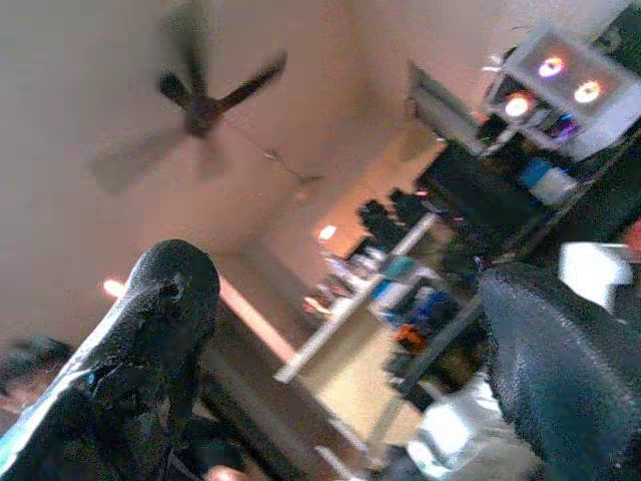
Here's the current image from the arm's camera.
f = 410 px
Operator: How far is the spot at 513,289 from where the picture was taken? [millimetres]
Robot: About 81 millimetres.
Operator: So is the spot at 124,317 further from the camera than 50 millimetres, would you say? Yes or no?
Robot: Yes.
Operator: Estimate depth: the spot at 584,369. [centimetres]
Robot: About 6.5 centimetres.
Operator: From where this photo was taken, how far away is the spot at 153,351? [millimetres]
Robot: About 66 millimetres.
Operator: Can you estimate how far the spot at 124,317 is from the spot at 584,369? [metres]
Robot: About 0.076 metres.
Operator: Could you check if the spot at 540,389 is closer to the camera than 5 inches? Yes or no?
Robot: Yes.
